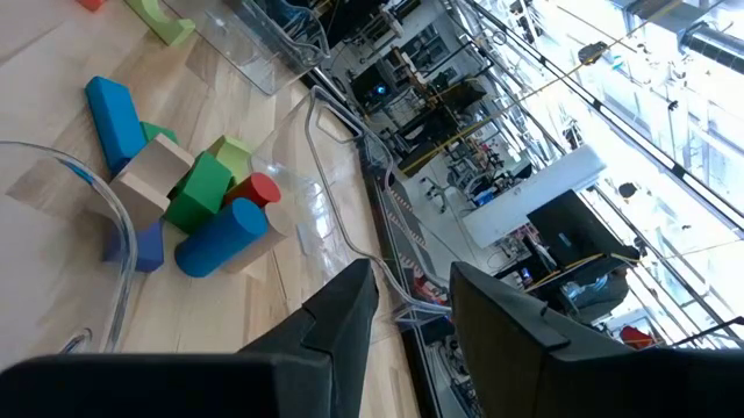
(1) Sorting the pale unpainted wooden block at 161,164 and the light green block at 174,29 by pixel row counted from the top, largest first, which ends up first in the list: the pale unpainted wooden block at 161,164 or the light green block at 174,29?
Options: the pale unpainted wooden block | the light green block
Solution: the pale unpainted wooden block
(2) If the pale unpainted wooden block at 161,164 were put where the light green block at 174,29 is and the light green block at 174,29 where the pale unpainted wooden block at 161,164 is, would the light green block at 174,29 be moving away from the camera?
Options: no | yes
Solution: no
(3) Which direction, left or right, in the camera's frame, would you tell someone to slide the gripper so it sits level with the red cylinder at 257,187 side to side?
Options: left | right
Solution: left
